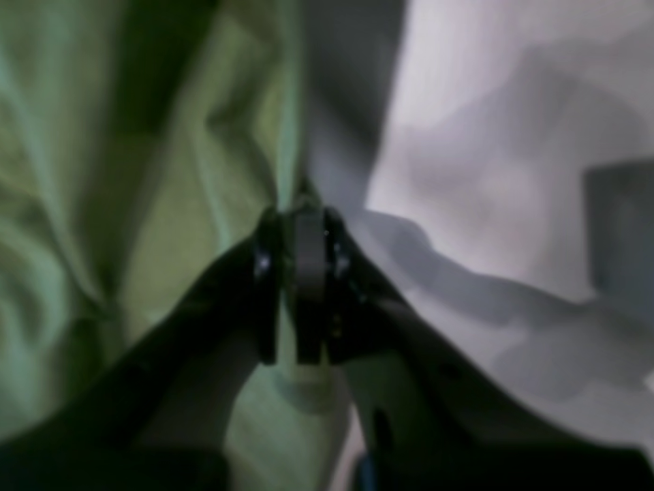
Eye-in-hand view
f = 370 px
> Checking: how far is the spot at pixel column 642, row 331 from my camera right now (mm)?
Close to 104 millimetres.
> From this vantage point, how far off is the spot at pixel column 542, row 139 (mm)?
Somewhere near 98 millimetres.
> How much is the distance from the spot at pixel column 578, row 286 to the spot at pixel column 542, row 139 (mm)?
Just about 42 millimetres.
> Please report the distance between the lens and the spot at pixel column 578, row 286. I need it in mm.
The camera is 107 millimetres from the spot at pixel column 578, row 286.
> Depth estimate for the spot at pixel column 349, row 170, please. I need it in mm.
I'd say 124 millimetres.
> Please tell me the depth of the spot at pixel column 590, row 284 as seen from the camera. I need it in mm.
105 millimetres or so.
> What's the spatial distance between the spot at pixel column 345, row 254 and the spot at pixel column 349, row 170 (mm)?
It's about 41 millimetres.
> Q: distance between the spot at pixel column 590, row 284 and the spot at pixel column 558, row 35 (mm)?
approx 64 millimetres
